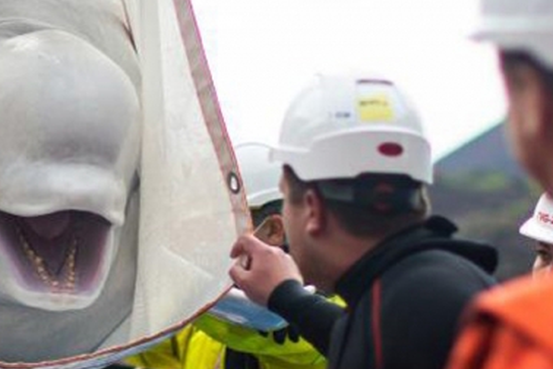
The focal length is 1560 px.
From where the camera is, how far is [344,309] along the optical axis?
9.87 feet

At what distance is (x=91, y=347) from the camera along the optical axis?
4.22 meters

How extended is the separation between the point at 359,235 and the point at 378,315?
23cm

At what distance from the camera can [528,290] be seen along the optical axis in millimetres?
1621

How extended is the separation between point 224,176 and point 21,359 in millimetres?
726

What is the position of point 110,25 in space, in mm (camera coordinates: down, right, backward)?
(-446, -466, -4361)

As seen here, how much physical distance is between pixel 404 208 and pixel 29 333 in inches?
65.2

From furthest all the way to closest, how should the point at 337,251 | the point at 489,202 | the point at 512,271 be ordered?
the point at 489,202
the point at 512,271
the point at 337,251

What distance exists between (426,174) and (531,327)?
1.29 meters

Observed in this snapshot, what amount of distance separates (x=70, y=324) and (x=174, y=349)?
127 cm

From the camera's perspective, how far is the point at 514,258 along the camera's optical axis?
14172 mm

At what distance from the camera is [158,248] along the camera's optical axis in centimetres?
419

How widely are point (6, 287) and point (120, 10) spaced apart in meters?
0.95

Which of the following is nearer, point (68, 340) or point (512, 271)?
point (68, 340)

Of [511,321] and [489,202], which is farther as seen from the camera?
[489,202]

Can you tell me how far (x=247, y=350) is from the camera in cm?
455

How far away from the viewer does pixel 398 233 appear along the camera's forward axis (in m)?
2.72

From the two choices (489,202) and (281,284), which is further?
(489,202)

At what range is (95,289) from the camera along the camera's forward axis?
3921mm

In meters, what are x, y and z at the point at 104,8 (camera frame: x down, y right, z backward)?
(-0.50, -0.49, -4.40)

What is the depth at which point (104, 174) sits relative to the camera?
3.91m

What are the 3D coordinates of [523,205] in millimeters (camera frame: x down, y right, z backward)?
(221, 2574, -16482)

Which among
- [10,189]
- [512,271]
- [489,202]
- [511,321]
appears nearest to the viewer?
[511,321]
